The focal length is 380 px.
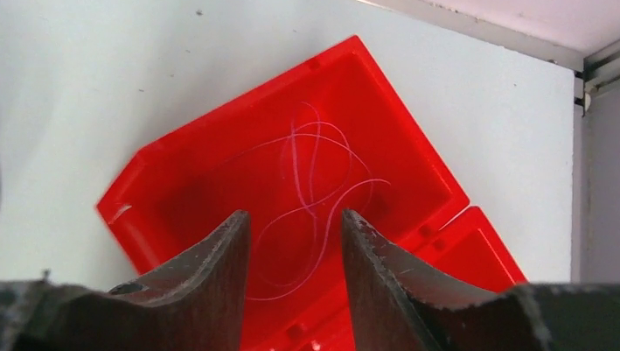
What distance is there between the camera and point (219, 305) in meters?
0.086

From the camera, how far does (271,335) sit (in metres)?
0.182

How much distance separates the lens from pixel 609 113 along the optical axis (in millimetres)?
380

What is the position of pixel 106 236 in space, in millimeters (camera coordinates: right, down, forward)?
(-134, 40, 241)

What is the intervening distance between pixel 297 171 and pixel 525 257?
199mm

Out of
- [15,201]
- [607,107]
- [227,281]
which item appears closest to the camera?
[227,281]

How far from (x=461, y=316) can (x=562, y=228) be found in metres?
0.343

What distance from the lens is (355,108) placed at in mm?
249

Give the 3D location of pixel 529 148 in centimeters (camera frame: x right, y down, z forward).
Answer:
(19.2, -2.4, 33.4)

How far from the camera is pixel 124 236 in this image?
0.208 metres

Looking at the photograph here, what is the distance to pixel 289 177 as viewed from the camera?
10.79 inches

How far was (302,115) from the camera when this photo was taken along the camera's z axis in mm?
279

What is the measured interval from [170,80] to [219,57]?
0.136ft

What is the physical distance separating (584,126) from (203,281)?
432 mm

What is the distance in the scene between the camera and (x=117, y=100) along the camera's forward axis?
261 mm

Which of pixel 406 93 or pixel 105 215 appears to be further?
pixel 406 93

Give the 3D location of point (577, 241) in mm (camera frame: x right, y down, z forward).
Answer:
(245, 60, 352)

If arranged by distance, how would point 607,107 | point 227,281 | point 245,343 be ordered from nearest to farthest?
1. point 227,281
2. point 245,343
3. point 607,107

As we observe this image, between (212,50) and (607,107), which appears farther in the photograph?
(607,107)

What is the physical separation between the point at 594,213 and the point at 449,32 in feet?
0.737

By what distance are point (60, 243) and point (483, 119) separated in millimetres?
337

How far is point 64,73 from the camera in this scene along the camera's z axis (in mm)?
256

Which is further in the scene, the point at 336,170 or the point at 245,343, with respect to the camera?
the point at 336,170
